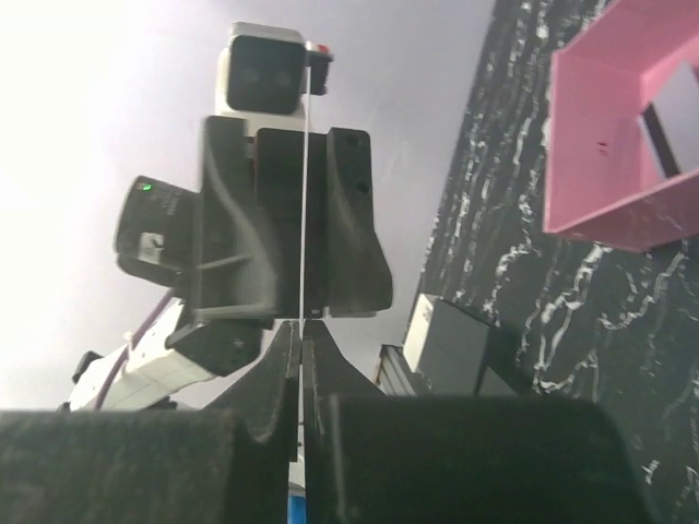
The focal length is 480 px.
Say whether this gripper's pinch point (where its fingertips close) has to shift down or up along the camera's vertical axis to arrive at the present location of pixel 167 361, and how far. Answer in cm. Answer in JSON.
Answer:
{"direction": "down", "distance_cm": 6.2}

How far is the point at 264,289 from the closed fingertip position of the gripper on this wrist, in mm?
29

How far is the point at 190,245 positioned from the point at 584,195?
0.279 metres

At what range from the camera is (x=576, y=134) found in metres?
0.367

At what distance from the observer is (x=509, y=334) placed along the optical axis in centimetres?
50.6

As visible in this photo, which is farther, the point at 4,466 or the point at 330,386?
the point at 330,386

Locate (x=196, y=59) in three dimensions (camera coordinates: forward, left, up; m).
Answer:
(0.728, 0.242, 0.319)

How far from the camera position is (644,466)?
320mm

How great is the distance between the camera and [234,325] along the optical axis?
34.7 cm

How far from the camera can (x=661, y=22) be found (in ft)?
1.117

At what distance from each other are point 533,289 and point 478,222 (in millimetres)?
166

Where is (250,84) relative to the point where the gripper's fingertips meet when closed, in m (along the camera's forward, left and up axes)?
(0.107, 0.040, 0.118)

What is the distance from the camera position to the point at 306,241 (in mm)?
235

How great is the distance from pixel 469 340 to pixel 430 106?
0.430m

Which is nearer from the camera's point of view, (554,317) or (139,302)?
(554,317)

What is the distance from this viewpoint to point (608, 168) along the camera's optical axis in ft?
1.196

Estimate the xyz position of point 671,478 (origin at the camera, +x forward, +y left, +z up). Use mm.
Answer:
(301, -194, -132)

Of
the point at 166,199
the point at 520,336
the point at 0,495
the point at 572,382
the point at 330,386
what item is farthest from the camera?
the point at 520,336

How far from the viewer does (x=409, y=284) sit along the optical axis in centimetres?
86.7

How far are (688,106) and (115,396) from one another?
505 millimetres

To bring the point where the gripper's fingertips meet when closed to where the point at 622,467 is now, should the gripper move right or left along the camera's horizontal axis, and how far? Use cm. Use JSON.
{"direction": "right", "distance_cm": 3.2}

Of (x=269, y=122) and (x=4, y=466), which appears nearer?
(x=4, y=466)

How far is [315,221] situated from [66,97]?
68.6 centimetres

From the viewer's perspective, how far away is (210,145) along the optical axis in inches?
8.79

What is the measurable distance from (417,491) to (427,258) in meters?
0.762

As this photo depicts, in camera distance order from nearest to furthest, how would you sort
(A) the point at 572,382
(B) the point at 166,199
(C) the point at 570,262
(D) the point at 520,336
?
(B) the point at 166,199, (A) the point at 572,382, (C) the point at 570,262, (D) the point at 520,336

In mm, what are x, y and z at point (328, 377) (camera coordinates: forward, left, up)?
(93, 4, -23)
